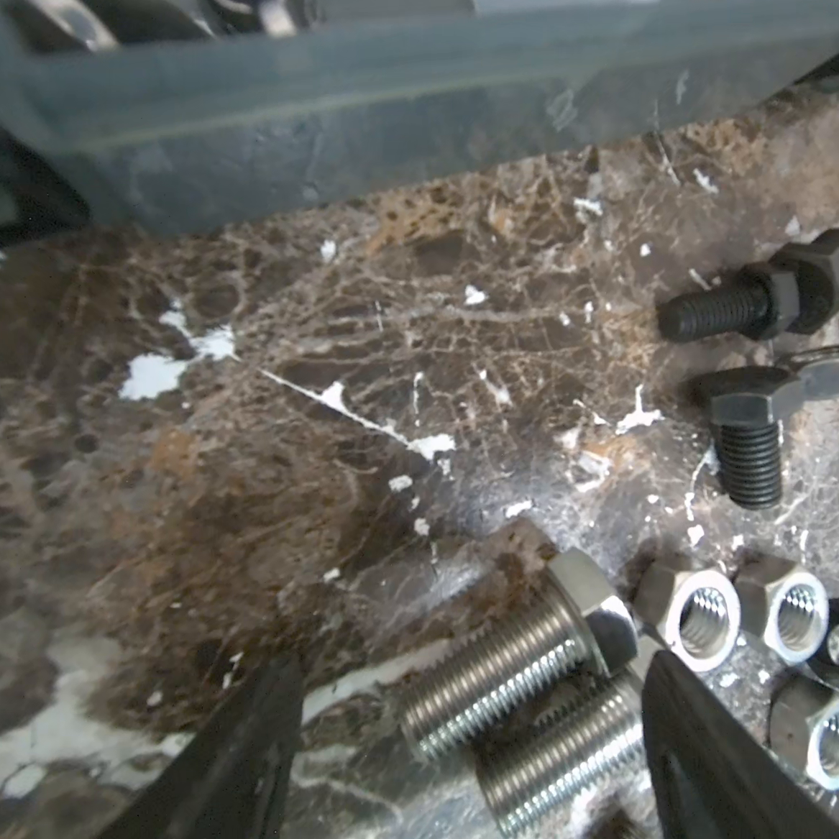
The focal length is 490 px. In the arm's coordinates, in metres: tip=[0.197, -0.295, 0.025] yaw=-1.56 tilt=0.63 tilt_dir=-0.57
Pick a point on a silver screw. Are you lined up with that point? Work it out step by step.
Silver screw: pixel (576, 625)
Spot straight below the gripper: (461, 670)
Offset right in the picture ~ 0.022 m
Offset up in the picture ~ 0.008 m
Picture right, in the arm's axes = (cos(yaw), sin(yaw)) = (cos(-1.56), sin(-1.56)) = (0.011, -1.000)
Picture up, in the arm's axes = (-sin(yaw), cos(yaw)) = (1.000, 0.011)
Move = offset right * picture right + offset up * picture up = 0.022 * (0.011, -1.000) + 0.008 * (1.000, 0.011) = (0.008, -0.022) m
Goal = tip + move = (0.197, -0.295) + (0.008, -0.022) = (0.205, -0.317) m
Length of the move = sqrt(0.008**2 + (-0.022)**2) = 0.023 m
Lined up (within 0.02 m)? 0.023 >= 0.02, so no
